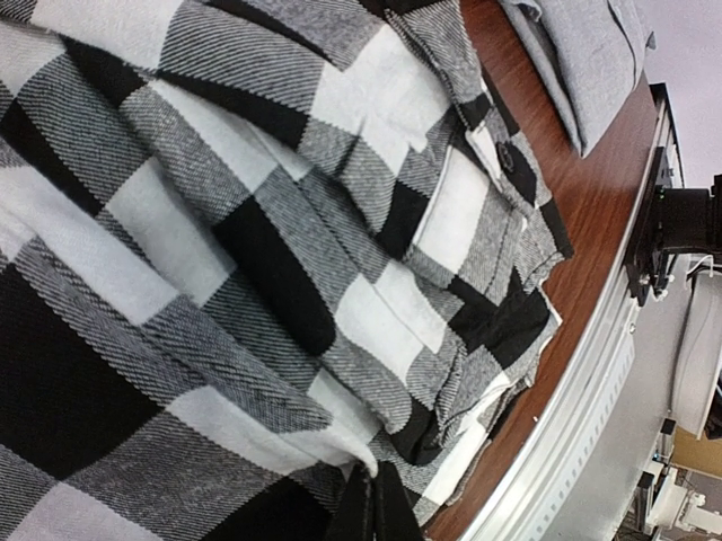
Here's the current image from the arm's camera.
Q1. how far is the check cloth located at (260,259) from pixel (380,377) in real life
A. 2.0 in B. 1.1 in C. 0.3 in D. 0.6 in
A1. A

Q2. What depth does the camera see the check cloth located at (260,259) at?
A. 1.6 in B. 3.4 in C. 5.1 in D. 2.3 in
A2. B

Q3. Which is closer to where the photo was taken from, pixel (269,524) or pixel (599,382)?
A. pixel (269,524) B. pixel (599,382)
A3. A

